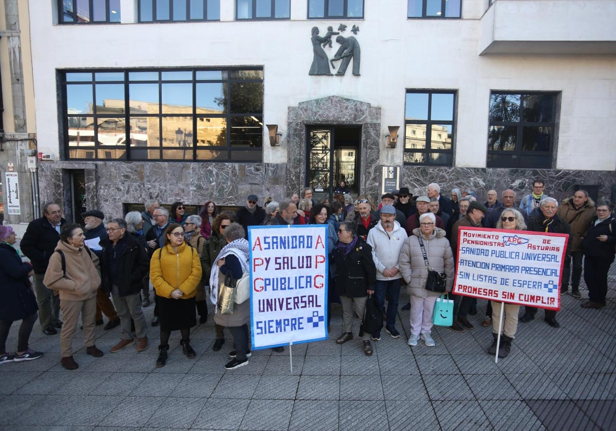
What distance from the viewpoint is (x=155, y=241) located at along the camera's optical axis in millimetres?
5914

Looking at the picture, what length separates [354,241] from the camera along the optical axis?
483cm

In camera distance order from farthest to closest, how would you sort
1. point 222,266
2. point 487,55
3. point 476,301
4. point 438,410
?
point 487,55
point 476,301
point 222,266
point 438,410

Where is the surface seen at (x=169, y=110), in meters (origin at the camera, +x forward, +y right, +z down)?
(12.43, -4.91, -3.71)

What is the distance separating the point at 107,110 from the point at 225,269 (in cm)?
1138

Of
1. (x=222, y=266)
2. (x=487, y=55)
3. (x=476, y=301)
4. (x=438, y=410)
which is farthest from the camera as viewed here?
(x=487, y=55)

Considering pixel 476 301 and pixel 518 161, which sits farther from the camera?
pixel 518 161

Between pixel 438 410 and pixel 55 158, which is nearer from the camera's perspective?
pixel 438 410

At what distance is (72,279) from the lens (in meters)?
4.48

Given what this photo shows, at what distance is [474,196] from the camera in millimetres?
7578

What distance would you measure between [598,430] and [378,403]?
2.03 metres

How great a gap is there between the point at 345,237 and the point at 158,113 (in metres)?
10.4

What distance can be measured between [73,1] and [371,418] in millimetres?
15769

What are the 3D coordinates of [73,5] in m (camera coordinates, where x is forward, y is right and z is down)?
(12.37, -8.25, -7.38)

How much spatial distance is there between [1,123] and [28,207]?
303cm

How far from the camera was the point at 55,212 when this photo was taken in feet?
18.1

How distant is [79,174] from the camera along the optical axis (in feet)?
42.8

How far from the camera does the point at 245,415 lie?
359 cm

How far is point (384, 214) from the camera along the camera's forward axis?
5059 mm

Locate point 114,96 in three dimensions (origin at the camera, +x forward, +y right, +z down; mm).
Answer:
(12547, -6920, -4244)

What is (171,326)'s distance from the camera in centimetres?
461

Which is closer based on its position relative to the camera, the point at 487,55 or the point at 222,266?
the point at 222,266

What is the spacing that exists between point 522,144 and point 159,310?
1192 centimetres
